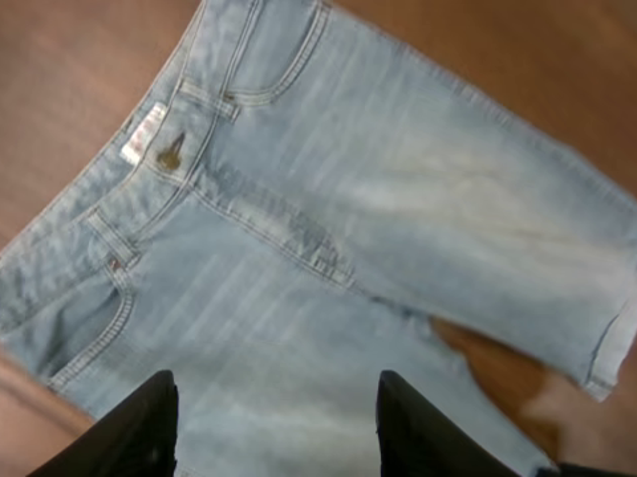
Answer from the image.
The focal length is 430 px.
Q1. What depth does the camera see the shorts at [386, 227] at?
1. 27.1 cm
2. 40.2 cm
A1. 2

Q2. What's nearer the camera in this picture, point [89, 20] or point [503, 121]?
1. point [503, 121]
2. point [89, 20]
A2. 2

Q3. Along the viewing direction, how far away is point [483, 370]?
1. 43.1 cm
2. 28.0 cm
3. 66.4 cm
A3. 1

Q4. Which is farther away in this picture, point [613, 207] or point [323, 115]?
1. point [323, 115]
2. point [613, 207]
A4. 2

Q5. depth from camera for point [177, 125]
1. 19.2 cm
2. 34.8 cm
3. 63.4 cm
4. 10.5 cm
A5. 2

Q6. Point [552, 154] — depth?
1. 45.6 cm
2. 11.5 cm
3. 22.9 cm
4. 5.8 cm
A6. 1

